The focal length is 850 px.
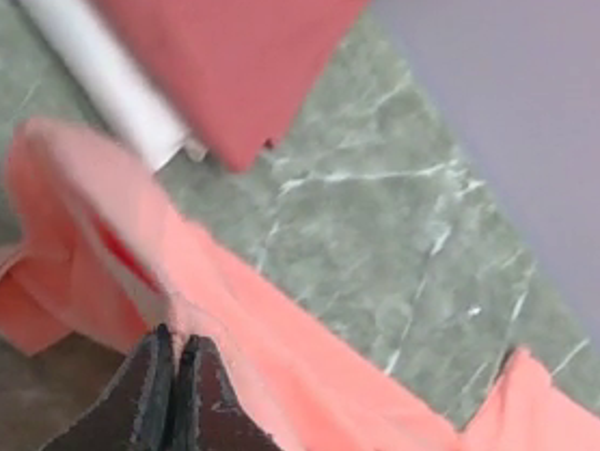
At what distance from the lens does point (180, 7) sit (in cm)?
43.4

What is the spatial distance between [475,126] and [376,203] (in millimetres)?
112

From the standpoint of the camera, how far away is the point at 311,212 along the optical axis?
0.551 metres

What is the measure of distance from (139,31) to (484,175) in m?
0.340

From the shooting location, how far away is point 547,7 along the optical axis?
554mm

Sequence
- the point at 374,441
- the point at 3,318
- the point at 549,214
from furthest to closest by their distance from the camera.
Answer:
the point at 549,214
the point at 374,441
the point at 3,318

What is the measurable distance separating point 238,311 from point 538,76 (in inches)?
10.63

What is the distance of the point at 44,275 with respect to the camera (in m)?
0.374

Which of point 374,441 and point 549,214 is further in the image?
point 549,214

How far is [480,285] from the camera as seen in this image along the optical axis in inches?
25.79

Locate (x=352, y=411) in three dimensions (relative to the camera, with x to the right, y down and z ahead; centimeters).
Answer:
(3.2, 11.5, 52.6)

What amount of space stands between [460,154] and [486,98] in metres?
0.054

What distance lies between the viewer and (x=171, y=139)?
45.4cm

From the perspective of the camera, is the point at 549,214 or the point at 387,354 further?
the point at 549,214

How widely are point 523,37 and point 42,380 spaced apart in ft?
1.242

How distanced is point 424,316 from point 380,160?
114 mm

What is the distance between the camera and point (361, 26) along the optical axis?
0.608m

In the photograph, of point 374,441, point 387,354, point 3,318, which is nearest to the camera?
point 3,318

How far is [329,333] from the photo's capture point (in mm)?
545

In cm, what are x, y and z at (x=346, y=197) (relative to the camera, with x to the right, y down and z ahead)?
(3.0, -1.8, 57.4)

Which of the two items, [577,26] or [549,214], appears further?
[549,214]

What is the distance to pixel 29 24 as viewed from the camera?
1.434 ft

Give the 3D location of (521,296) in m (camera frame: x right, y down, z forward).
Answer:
(0.173, 0.057, 0.686)
